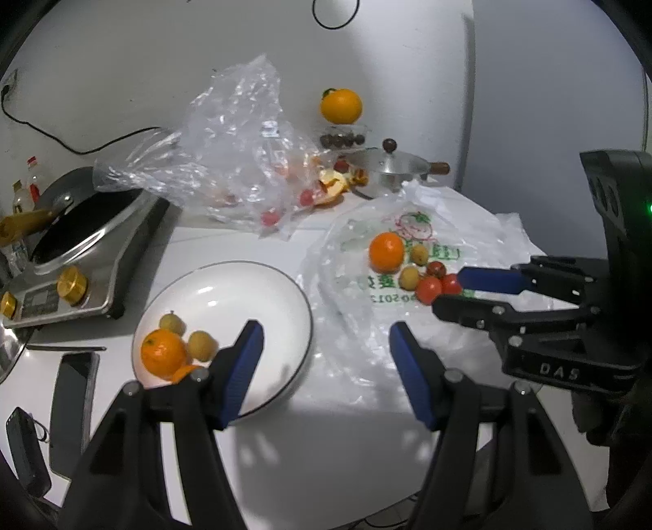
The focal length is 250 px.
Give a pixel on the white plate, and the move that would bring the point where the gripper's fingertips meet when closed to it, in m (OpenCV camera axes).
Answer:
[284, 285], offset (-0.038, -0.013, 0.111)

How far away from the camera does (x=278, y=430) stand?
0.511ft

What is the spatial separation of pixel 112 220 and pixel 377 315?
367 mm

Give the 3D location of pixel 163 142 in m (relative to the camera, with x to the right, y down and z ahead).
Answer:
(-0.314, -0.235, 0.371)

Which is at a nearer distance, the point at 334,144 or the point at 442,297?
the point at 442,297

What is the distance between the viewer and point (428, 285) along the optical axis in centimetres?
24.3

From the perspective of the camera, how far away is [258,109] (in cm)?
31.6

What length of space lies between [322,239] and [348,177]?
220 millimetres

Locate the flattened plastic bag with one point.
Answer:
[480,228]

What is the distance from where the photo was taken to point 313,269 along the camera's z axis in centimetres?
28.0

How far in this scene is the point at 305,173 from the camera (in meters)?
0.388

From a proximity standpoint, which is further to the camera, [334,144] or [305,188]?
[334,144]

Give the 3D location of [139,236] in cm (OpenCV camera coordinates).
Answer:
(-27.1, -4.0, 29.1)

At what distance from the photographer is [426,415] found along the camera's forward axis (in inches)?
2.54

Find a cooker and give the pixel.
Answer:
(81, 244)

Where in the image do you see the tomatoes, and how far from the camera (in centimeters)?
(437, 281), 24.4 centimeters

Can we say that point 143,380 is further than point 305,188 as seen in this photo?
No

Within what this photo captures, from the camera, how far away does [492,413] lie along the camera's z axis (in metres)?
0.057

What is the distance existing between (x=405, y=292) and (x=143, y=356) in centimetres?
26.8

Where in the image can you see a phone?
(71,403)

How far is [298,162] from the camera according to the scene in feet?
1.247

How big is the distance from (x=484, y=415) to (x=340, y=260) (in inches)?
9.84
